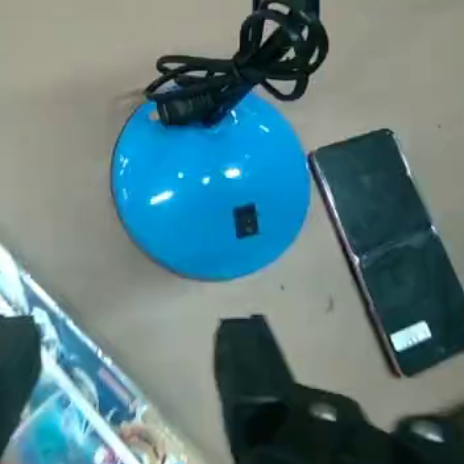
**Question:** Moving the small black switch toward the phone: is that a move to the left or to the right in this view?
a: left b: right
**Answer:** b

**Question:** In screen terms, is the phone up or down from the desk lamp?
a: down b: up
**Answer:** a

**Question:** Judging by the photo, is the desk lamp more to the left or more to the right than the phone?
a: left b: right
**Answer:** a

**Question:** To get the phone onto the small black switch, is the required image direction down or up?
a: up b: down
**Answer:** a

